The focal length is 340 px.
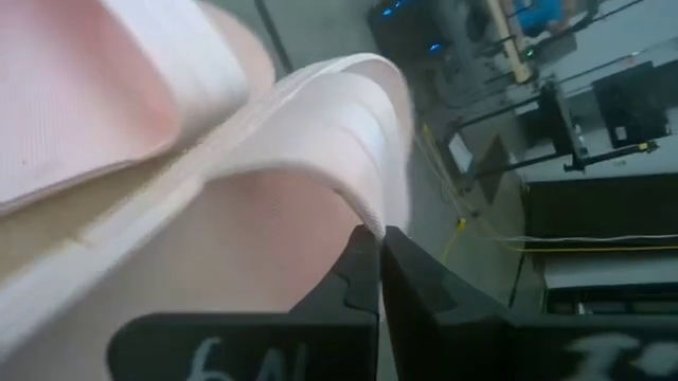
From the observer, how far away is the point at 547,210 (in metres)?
4.334

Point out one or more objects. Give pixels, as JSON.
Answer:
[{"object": "pink slide", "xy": [181, 180]}]

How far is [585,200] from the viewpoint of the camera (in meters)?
4.091

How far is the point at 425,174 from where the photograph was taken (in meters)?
2.891

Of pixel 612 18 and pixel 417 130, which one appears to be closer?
pixel 417 130

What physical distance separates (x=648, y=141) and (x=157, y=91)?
310.4 cm

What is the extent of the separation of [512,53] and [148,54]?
2.889m

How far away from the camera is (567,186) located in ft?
14.099

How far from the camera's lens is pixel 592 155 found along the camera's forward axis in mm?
2605

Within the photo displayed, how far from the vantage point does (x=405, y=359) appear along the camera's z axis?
0.072 meters

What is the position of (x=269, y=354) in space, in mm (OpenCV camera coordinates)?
(-7, 17, 36)

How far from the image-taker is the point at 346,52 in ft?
7.790

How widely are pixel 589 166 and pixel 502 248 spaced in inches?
62.94

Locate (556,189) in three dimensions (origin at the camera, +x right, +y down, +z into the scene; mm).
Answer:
(2796, -2, 4370)

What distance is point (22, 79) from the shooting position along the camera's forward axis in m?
0.149

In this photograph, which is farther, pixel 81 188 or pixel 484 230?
pixel 484 230

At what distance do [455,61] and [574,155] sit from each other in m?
1.182

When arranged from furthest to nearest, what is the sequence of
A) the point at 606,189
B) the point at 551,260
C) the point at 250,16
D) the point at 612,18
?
the point at 551,260
the point at 606,189
the point at 612,18
the point at 250,16
